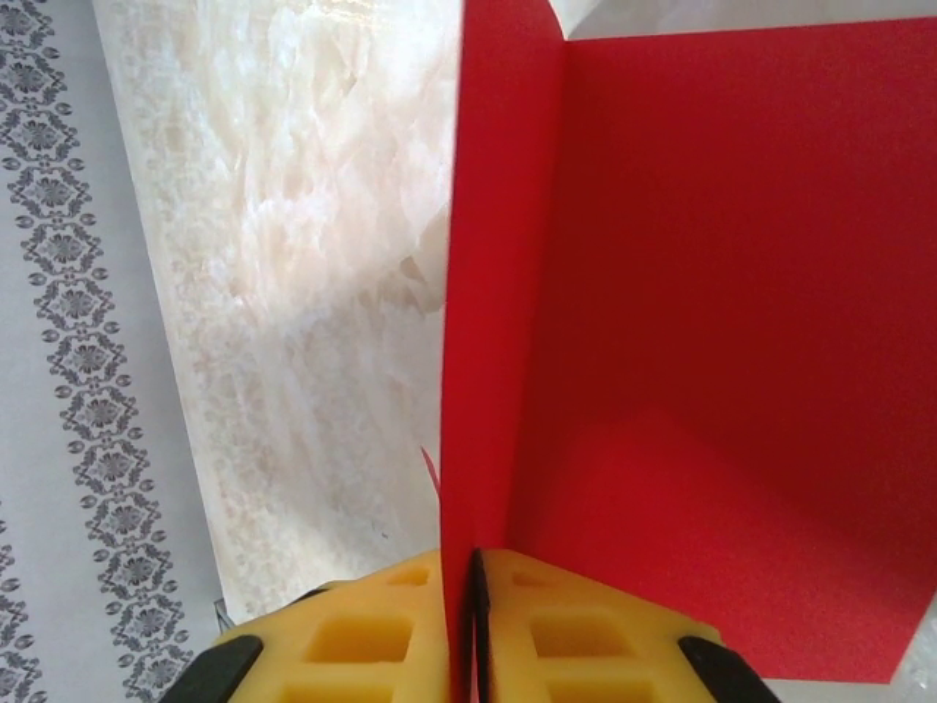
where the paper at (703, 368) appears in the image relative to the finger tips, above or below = above
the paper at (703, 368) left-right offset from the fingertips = 4.3 cm to the right
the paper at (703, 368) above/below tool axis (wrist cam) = 2.5 cm up
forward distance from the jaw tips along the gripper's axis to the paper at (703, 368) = 2.6 cm
